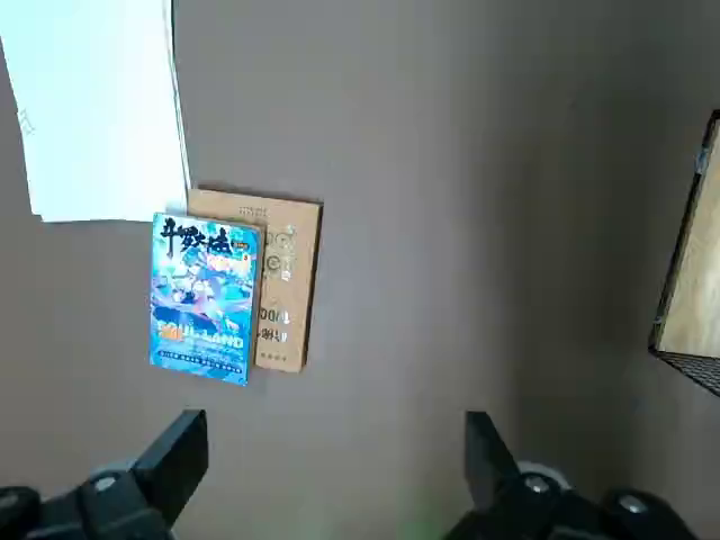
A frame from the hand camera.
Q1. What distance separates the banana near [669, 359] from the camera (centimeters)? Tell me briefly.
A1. The camera can't see the banana from here.

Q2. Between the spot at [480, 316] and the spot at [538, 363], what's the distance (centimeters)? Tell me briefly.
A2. Best guess: 10.2 centimetres.

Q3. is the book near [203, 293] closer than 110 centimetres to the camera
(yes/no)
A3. Yes

